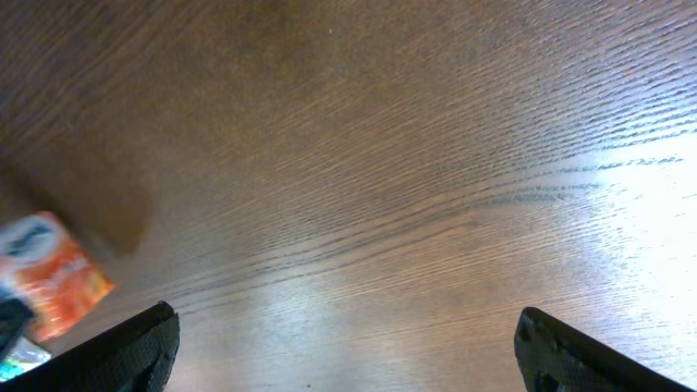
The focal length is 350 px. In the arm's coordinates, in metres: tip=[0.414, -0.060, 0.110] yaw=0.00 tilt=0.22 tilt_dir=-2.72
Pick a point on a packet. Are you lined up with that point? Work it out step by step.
Packet: pixel (51, 272)
Spot straight below the gripper: (388, 156)
Gap right in the image ≈ -0.217 m
Gap up in the image ≈ -0.087 m
Image right, in the arm's axes = (cos(yaw), sin(yaw)) = (cos(0.00), sin(0.00)) = (1.000, 0.000)
Image up, in the arm's axes = (-sin(yaw), cos(yaw)) = (0.000, 1.000)
Move = gap right · image right + gap up · image up = -0.217 · (1.000, 0.000) + (-0.087) · (0.000, 1.000) = (-0.217, -0.087) m
New position = tip + move = (0.414, -0.060) + (-0.217, -0.087) = (0.197, -0.147) m
Length of the move = √((-0.217)² + (-0.087)²) = 0.234 m
Lined up (within 0.02 m)? 0.234 ≥ 0.02, so no
